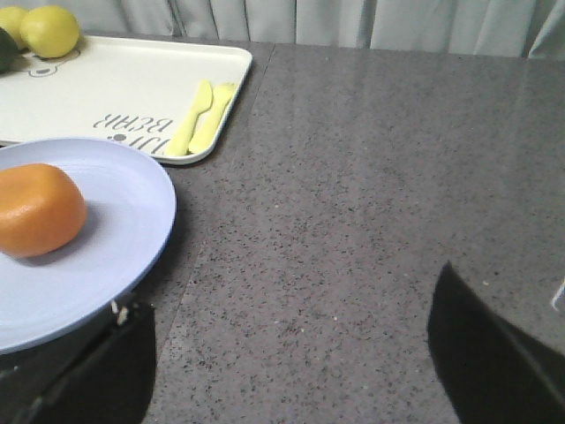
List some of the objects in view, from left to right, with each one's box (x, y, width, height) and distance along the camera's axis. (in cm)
orange toy food: [0, 163, 87, 95]; 31.7 cm
white tray: [0, 36, 252, 128]; 54.4 cm
light blue plate: [0, 139, 176, 214]; 39.6 cm
yellow plastic knife: [164, 80, 50, 76]; 45.3 cm
yellow plastic knife: [188, 83, 49, 71]; 46.5 cm

